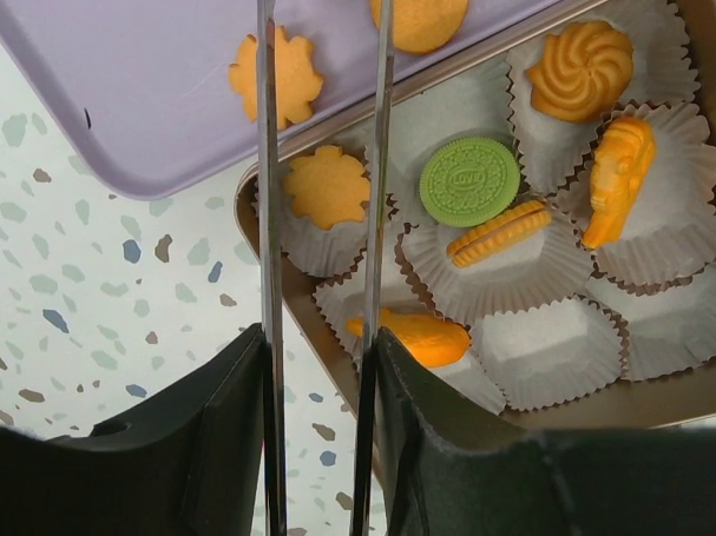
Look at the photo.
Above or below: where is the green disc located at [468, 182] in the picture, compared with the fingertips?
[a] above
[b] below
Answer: [a]
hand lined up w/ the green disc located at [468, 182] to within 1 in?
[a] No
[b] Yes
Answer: [a]
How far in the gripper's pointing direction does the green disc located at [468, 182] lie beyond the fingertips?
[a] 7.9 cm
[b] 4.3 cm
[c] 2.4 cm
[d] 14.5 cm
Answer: [a]
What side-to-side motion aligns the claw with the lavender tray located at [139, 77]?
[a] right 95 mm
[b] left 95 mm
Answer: [b]
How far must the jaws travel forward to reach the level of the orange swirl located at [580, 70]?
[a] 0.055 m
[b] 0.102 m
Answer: [b]
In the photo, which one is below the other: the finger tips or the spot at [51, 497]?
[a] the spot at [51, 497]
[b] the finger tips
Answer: [a]
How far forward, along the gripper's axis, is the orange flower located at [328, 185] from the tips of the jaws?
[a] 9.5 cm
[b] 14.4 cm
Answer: [a]
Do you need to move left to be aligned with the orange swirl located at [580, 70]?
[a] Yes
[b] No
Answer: [b]
